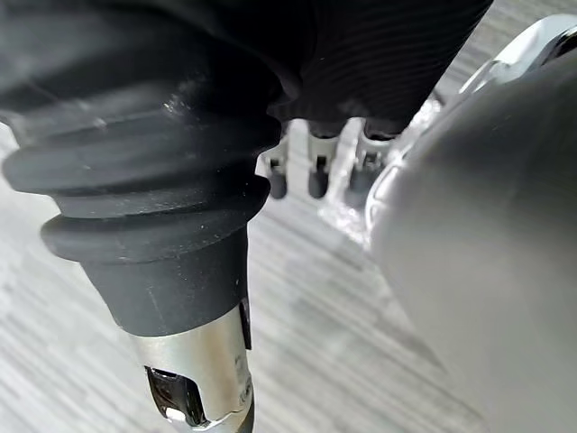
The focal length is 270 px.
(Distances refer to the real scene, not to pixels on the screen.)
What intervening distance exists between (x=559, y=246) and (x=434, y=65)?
0.079m

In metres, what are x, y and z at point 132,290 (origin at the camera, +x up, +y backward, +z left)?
(-0.015, -0.066, 0.036)

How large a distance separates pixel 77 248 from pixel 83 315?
93.5cm

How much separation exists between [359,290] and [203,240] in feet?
1.920

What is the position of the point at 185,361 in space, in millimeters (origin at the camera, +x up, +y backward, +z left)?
(-36, -74, 26)

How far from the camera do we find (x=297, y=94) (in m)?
0.073

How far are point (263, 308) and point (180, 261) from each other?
0.619 metres

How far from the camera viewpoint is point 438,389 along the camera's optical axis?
59.7 cm

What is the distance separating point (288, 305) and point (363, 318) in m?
0.171

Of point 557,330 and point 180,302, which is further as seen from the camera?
point 557,330

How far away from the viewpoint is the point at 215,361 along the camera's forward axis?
78 mm

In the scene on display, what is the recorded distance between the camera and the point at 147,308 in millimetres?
68

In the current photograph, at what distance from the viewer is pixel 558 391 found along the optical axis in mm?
98

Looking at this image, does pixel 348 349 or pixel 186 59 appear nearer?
pixel 186 59

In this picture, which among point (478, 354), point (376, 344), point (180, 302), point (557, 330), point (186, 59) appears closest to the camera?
point (186, 59)

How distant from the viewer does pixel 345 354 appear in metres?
0.630

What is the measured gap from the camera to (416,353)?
1.951ft

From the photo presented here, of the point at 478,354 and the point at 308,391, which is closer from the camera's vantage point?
the point at 478,354

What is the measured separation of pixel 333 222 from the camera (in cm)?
58.7

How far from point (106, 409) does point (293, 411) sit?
0.583 metres

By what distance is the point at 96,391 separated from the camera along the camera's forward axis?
2.700 feet

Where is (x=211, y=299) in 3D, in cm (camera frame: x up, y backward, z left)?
(-1.9, -7.3, 1.9)

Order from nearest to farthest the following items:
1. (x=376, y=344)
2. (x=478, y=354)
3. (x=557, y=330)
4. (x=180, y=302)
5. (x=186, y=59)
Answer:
1. (x=186, y=59)
2. (x=180, y=302)
3. (x=557, y=330)
4. (x=478, y=354)
5. (x=376, y=344)
